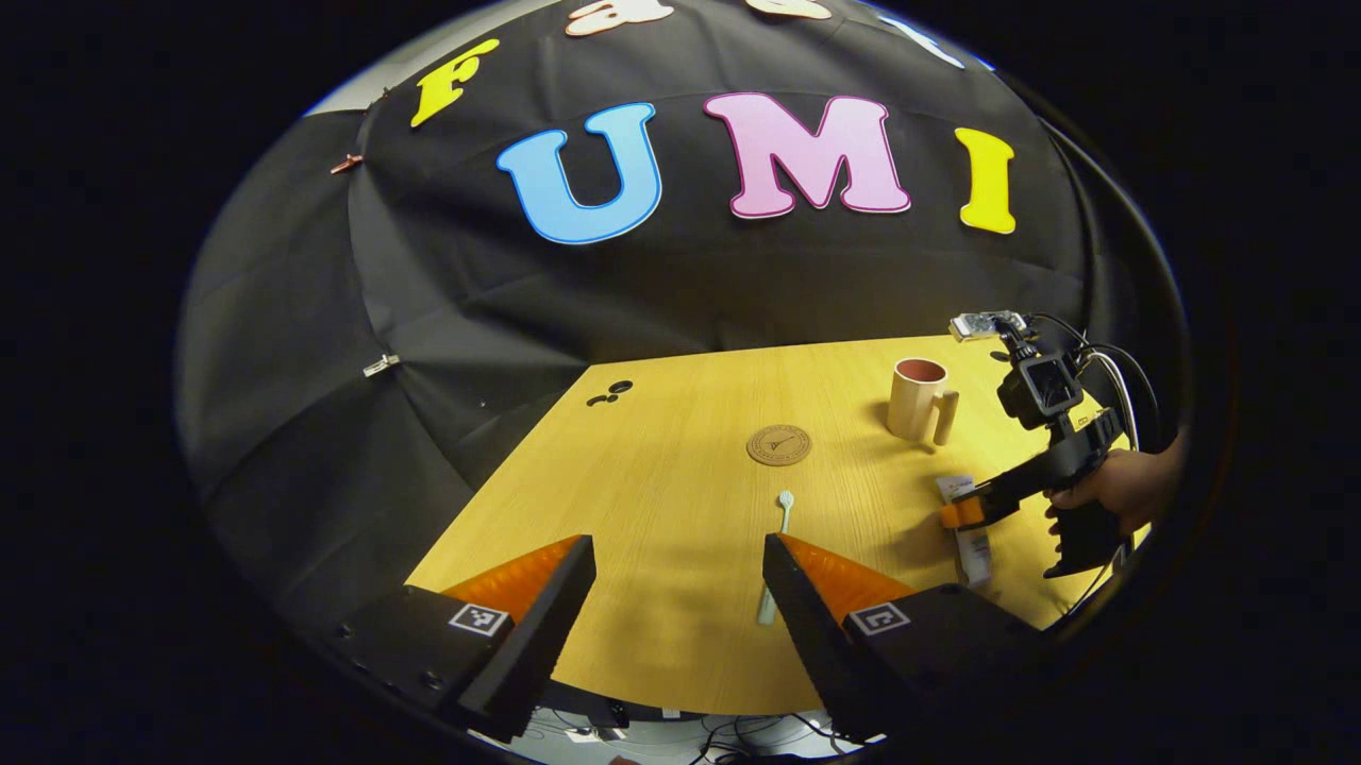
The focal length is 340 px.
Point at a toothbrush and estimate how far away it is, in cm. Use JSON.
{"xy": [786, 504], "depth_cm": 35.4}
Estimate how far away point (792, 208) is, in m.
0.503
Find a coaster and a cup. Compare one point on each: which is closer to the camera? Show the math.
Coaster: at (778, 444), depth ~ 45.6 cm
Cup: at (921, 398), depth ~ 35.6 cm
Comparison: 35.6 < 45.6
Answer: cup
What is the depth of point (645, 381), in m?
0.696
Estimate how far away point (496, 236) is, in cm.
56.8
